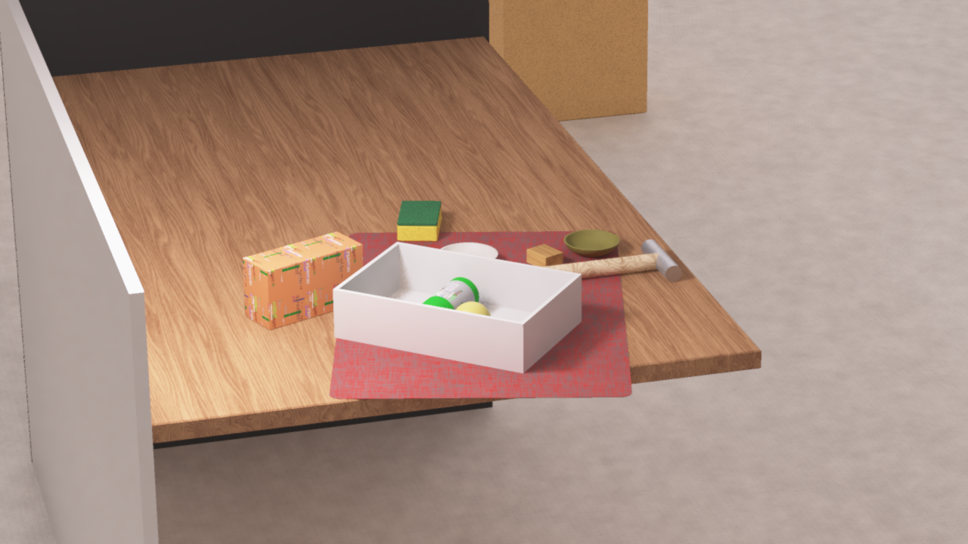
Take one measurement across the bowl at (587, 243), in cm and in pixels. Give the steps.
Actual size ≈ 8.1 cm
Edges: (565, 243), (618, 243)
Apparent size = 618 − 565 = 53 px
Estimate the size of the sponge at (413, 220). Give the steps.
Actual size ≈ 6.6 cm
Edges: (398, 220), (440, 221)
Apparent size = √((440 − 398)² + (221 − 220)²) = 42 px
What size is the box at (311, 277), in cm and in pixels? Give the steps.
Actual size ≈ 18.2 cm
Edges: (244, 297), (362, 263)
Apparent size = √((362 − 244)² + (297 − 263)²) = 123 px
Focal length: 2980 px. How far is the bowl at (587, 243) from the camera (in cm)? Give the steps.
Distance from the camera = focal length × actual size / apparent size = 2980 × 8.1 / 53 = 455.4 cm
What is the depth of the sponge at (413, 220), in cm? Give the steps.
Distance from the camera = focal length × actual size / apparent size = 2980 × 6.6 / 42 = 468.3 cm
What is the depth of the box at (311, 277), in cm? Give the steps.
Distance from the camera = focal length × actual size / apparent size = 2980 × 18.2 / 123 = 440.9 cm
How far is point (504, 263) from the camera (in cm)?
434.8
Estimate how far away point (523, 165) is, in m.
4.937
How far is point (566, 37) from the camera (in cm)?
732.8
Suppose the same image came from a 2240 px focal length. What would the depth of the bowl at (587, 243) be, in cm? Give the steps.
Distance from the camera = focal length × actual size / apparent size = 2240 × 8.1 / 53 = 342.3 cm
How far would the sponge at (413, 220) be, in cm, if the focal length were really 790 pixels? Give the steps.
Distance from the camera = focal length × actual size / apparent size = 790 × 6.6 / 42 = 124.1 cm
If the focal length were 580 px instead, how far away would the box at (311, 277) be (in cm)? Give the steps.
Distance from the camera = focal length × actual size / apparent size = 580 × 18.2 / 123 = 85.8 cm
